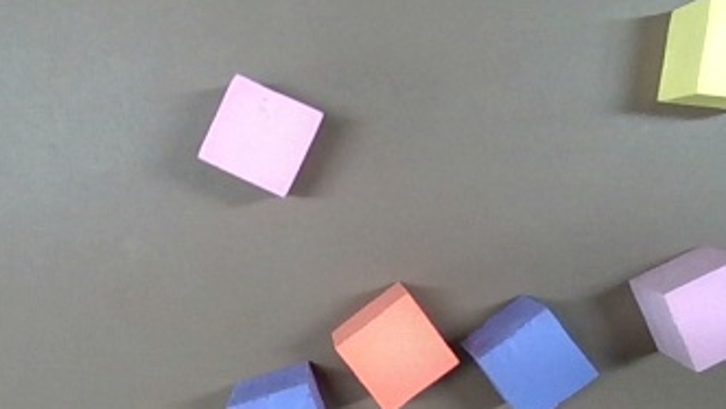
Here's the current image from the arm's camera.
Which direction, right or left, would a robot push the pink block at pixel 259,141 to get it to the orange block at pixel 390,344?
right
Taking the pink block at pixel 259,141 as the fixed target, in which direction, right or left, must the purple foam cube at pixel 521,348 travel within the frame?
left
Would the purple foam cube at pixel 521,348 be narrow enough to fit between fingers spread 1.7 in apart?
No.
In terms of width, is the pink block at pixel 259,141 larger than 5 in?
No.
Compared to the purple foam cube at pixel 521,348, is the pink block at pixel 259,141 down or up on screen?
up
To reach the orange block at pixel 390,344 in this image, which way should the pink block at pixel 259,141 go vertically?
down
